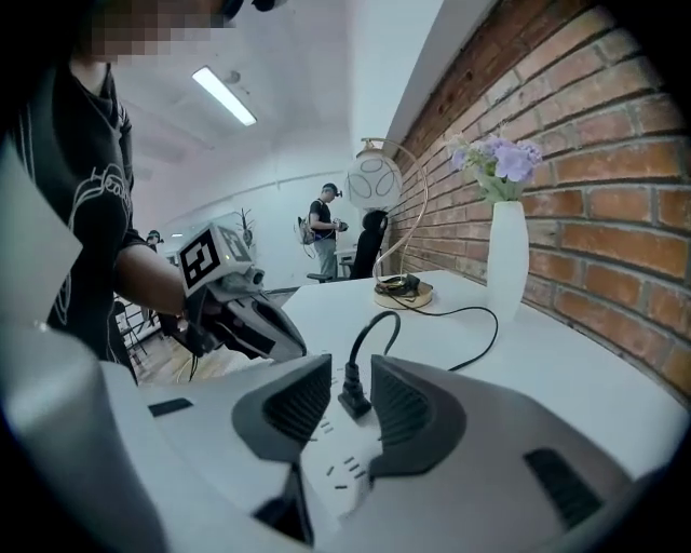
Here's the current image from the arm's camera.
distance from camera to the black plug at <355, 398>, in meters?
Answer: About 0.111 meters.
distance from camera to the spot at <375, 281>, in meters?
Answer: 0.608 meters.
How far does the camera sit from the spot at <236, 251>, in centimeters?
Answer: Roughly 18.1 centimeters.
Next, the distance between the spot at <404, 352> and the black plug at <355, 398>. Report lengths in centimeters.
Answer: Roughly 13.9 centimeters.
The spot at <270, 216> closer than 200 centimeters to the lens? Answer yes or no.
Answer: no
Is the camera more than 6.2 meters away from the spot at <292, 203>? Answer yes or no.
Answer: no
